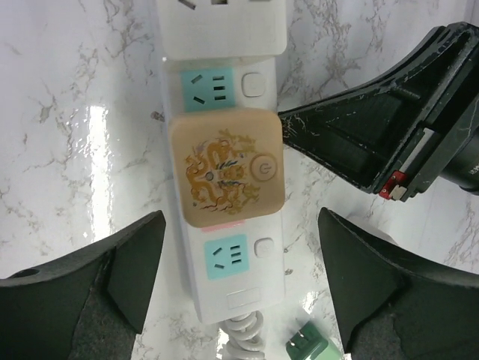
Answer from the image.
<question>Should the photographer's focus distance for the socket at (228,264) be set farther or nearer compared with that for the tan plug at (225,167)? Format: JSON</question>
<answer>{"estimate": "farther"}</answer>
<question>If a lamp at the camera lit two equally pale objects, which would get more light, the socket at (228,264) or the tan plug at (225,167)? Format: JSON</question>
<answer>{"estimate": "the tan plug"}</answer>
<question>Treated as a south-up map, would the tan plug at (225,167) lie to the south of the socket at (228,264)? Format: JSON</question>
<answer>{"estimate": "yes"}</answer>
